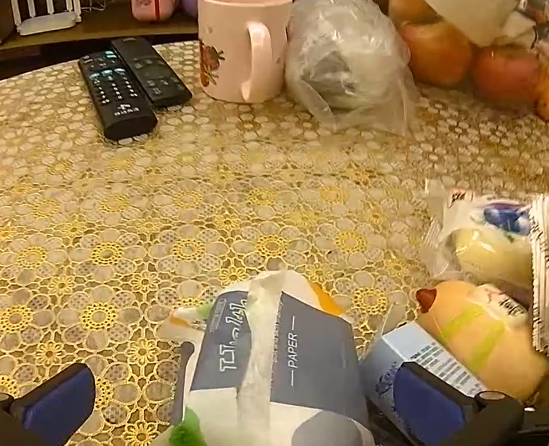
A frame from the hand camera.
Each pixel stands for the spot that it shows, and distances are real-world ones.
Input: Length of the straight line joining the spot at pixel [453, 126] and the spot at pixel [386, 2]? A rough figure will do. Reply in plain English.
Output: Straight line: 118 centimeters.
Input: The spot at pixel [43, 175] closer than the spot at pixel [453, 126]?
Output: Yes
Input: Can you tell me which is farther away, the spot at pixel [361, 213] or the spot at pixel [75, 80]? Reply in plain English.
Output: The spot at pixel [75, 80].
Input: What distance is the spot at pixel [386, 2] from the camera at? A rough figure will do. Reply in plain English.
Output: Roughly 138 centimeters from the viewpoint.
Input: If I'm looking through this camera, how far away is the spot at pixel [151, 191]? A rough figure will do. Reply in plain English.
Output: Maybe 30 centimeters.
